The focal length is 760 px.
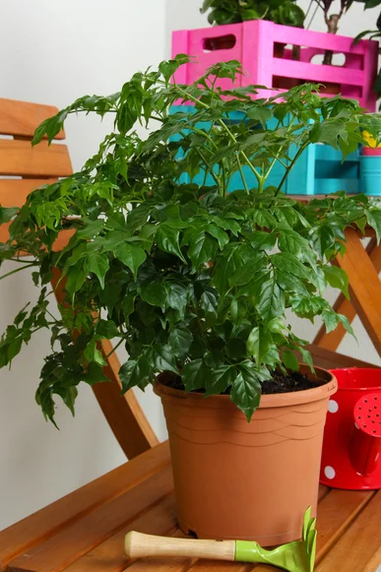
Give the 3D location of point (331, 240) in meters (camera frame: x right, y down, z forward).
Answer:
(0.14, -0.05, 0.78)

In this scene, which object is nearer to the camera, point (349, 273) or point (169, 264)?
point (169, 264)

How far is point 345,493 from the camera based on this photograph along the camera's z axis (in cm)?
102

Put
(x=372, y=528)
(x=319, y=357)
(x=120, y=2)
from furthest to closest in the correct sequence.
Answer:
(x=120, y=2) → (x=319, y=357) → (x=372, y=528)

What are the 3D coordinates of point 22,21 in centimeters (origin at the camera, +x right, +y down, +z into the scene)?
(-34, -53, 152)

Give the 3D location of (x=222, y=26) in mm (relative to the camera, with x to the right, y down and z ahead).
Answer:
(57, -468, 1367)

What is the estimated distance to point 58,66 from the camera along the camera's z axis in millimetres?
1640

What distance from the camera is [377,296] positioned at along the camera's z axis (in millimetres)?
1140

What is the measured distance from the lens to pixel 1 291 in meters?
1.50

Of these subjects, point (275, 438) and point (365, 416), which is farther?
point (365, 416)

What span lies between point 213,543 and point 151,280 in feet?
0.92

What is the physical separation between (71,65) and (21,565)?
1.17 m

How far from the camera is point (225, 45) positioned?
1433 mm

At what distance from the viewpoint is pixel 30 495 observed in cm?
165

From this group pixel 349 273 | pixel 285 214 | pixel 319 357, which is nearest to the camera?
pixel 285 214

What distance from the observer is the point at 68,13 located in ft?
5.43

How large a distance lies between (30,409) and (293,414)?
931 mm

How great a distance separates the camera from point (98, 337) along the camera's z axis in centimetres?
74

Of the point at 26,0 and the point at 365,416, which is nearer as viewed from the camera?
the point at 365,416

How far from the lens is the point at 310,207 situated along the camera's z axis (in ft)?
2.82

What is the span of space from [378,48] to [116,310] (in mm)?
1008

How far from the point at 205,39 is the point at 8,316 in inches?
26.3

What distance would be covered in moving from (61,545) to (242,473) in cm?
22
